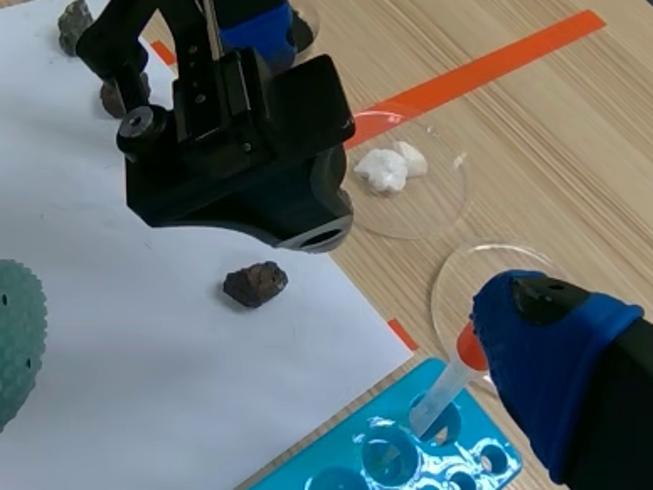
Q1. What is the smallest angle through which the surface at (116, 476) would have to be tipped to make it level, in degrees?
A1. 0 degrees

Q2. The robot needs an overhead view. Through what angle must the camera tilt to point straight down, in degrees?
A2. 35 degrees

